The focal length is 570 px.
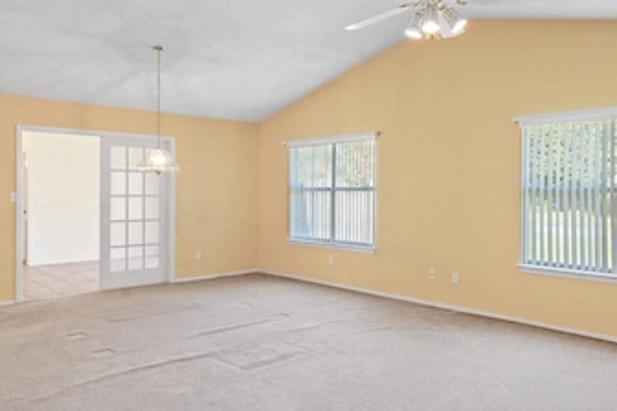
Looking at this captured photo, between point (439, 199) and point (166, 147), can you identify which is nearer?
point (439, 199)

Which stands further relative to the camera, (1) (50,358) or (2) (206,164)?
(2) (206,164)

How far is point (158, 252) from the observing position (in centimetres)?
803

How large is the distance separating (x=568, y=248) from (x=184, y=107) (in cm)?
512

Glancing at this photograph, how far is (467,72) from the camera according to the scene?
233 inches

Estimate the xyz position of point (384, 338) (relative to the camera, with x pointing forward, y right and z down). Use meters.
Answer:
(5.13, 0.69, 1.18)

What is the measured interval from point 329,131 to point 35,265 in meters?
5.77

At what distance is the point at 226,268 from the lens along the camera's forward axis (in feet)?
28.2

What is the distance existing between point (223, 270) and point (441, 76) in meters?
4.35

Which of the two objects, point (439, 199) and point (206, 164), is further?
point (206, 164)

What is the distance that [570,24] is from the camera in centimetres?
507

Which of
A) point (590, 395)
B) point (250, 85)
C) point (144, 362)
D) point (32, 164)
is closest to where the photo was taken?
point (590, 395)

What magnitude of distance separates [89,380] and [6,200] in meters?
3.37

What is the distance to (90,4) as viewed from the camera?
474 cm

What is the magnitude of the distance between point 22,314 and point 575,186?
5.69 meters

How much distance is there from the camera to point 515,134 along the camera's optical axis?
5.54m

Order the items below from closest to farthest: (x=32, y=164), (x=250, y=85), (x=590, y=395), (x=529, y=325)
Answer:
(x=590, y=395) < (x=529, y=325) < (x=250, y=85) < (x=32, y=164)

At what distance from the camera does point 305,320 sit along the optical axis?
5825 mm

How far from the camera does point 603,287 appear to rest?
4.97m

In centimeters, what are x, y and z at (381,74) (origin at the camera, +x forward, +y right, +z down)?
(689, 90, -163)

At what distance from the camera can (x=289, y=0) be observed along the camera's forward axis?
5.10 metres

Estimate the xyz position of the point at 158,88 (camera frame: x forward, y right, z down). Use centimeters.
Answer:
(703, -185, -146)

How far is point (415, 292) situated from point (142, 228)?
3.81m
